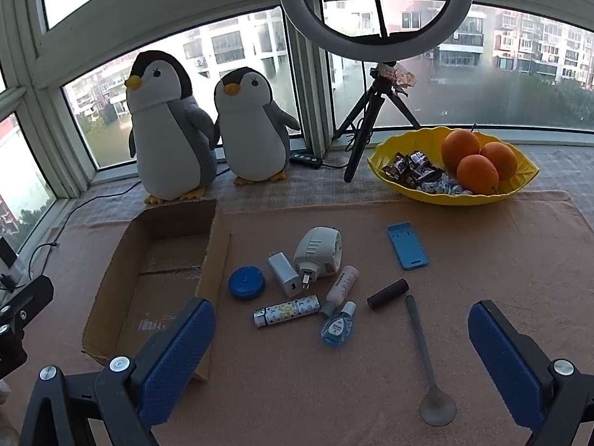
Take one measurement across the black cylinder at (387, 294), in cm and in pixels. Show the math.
Physical span ≈ 5.6 cm
Endpoints: (368, 306), (408, 283)
Span in pixels = √((408 − 368)² + (306 − 283)²) = 46 px
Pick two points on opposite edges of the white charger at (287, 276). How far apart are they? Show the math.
Physical span ≈ 6.0 cm
Endpoints: (271, 254), (299, 293)
Span in pixels = √((299 − 271)² + (293 − 254)²) = 48 px
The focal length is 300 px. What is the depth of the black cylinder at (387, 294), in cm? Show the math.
Depth = focal length × physical span ÷ span in pixels = 300 × 5.6 ÷ 46 = 36.5 cm
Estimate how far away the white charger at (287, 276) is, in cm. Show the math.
Depth = focal length × physical span ÷ span in pixels = 300 × 6.0 ÷ 48 = 37.5 cm
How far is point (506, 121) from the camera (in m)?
0.615
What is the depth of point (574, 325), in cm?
27.9
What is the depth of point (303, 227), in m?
0.461
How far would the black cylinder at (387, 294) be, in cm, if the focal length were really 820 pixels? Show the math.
Depth = focal length × physical span ÷ span in pixels = 820 × 5.6 ÷ 46 = 99.8 cm
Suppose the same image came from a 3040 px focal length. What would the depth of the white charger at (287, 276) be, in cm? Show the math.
Depth = focal length × physical span ÷ span in pixels = 3040 × 6.0 ÷ 48 = 380.0 cm
